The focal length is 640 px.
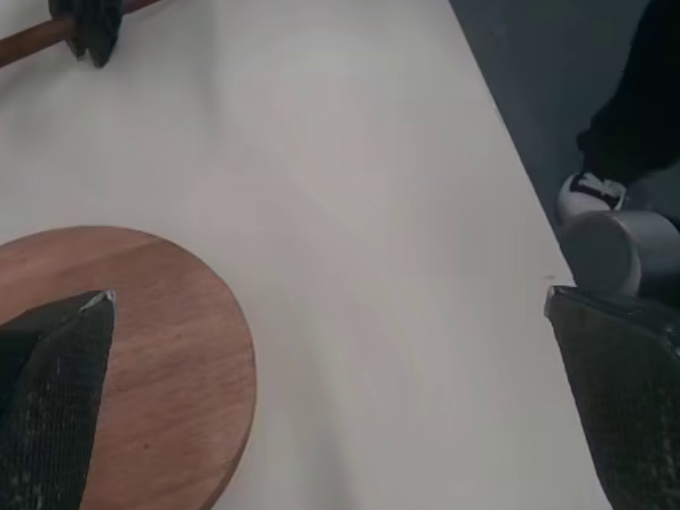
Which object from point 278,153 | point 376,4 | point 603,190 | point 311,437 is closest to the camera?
point 311,437

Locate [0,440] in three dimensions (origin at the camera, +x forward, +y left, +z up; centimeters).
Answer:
(5.9, 3.3, -1.8)

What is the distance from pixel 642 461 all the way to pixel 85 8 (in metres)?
0.32

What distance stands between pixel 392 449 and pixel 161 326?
9.4 cm

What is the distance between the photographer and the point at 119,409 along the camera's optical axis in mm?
212

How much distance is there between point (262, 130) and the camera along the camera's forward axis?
1.019 ft

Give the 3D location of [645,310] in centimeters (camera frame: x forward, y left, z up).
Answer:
(8.6, -4.0, -0.7)

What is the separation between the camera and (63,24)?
0.31m

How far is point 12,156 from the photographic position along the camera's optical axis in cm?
29.0

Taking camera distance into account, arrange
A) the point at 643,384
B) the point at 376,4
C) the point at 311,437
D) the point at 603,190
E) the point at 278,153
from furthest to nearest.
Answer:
the point at 603,190, the point at 376,4, the point at 278,153, the point at 311,437, the point at 643,384

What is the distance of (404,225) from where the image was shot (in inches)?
11.06

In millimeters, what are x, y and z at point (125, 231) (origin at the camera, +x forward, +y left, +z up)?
(256, 89, 10)

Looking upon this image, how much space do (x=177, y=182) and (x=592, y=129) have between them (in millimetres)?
919

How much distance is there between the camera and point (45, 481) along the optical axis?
0.07 m

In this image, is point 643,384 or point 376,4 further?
point 376,4

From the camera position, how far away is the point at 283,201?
28.4 centimetres

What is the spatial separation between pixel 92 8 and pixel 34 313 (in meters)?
0.27

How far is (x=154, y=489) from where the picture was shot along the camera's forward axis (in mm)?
198

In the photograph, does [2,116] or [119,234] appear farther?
[2,116]

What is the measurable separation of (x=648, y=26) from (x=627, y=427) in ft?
3.37

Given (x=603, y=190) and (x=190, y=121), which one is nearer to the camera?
(x=190, y=121)

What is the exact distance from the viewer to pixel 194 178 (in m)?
0.29
